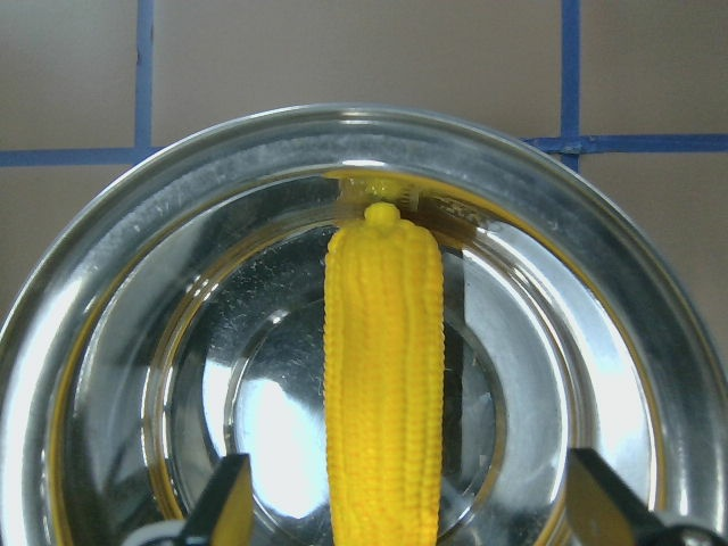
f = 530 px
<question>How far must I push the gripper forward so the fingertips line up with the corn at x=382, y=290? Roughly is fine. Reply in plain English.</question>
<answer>Projected onto the approach axis, the distance from the fingertips to the corn at x=382, y=290 comes to 2 inches.</answer>
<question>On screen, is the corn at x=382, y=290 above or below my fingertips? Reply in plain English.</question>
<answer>In the camera image, the corn at x=382, y=290 is above the fingertips.</answer>
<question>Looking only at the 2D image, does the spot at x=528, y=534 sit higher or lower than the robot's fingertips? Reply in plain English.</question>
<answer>In the 2D image, the spot at x=528, y=534 appears lower than the robot's fingertips.</answer>
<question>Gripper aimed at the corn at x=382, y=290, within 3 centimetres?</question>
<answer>No.</answer>
